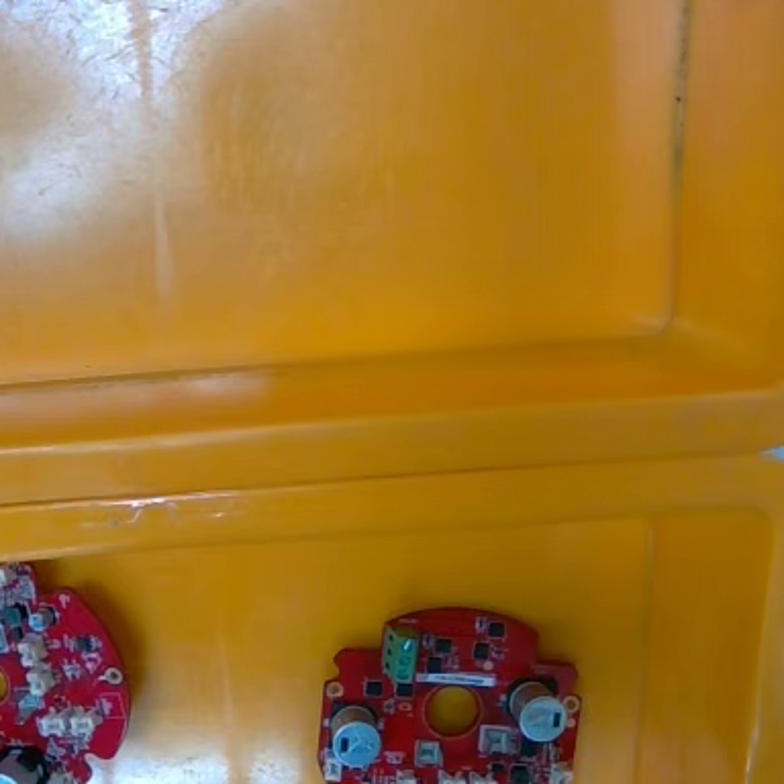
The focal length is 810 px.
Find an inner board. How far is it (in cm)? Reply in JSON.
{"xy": [446, 729], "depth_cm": 28.6}
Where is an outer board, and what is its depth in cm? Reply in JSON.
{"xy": [5, 687], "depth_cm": 28.2}
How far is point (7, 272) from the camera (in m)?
0.243
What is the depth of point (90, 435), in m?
0.199
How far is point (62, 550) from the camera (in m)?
0.202
